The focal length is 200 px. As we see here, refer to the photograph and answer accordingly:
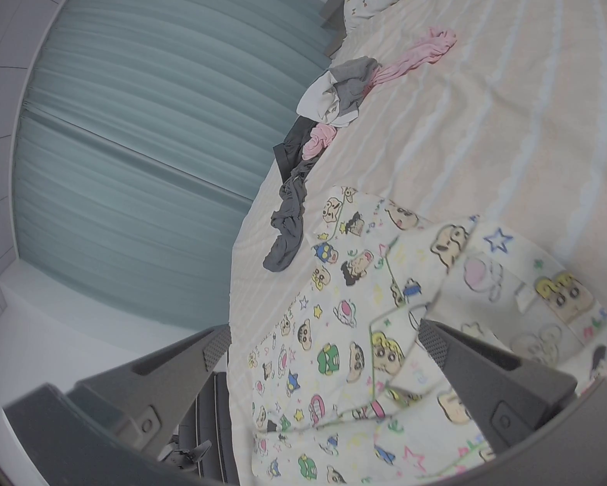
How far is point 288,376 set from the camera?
1.174ft

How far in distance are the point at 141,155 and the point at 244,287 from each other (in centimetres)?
130.2

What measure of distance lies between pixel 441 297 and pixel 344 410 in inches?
7.21

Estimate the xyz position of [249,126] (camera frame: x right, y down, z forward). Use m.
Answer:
(-0.408, -0.837, 1.298)

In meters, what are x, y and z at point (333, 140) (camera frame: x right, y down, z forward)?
(0.081, -0.286, 0.512)

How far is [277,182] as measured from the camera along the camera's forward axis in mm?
886

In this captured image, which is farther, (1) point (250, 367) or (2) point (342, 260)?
(1) point (250, 367)

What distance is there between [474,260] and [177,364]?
0.21 meters

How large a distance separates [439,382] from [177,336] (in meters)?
2.45

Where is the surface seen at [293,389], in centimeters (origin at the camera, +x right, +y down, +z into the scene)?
(-2.3, 26.5, 32.1)

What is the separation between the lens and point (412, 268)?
182 mm

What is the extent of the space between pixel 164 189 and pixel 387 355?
1726 mm

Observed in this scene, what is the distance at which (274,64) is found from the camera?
3.644 ft

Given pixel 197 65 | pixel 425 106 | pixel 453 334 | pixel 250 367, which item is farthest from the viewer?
pixel 197 65

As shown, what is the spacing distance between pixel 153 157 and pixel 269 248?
1.29 metres

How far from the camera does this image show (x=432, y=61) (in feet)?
0.76

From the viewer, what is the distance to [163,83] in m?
0.97

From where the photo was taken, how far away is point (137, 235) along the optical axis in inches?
57.00

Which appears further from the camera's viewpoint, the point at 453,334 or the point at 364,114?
the point at 364,114

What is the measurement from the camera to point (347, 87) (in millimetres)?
422

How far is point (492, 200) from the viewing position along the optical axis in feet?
0.47

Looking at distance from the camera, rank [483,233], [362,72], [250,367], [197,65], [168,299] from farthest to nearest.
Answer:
[168,299] > [197,65] > [250,367] > [362,72] > [483,233]

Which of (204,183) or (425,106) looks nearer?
(425,106)
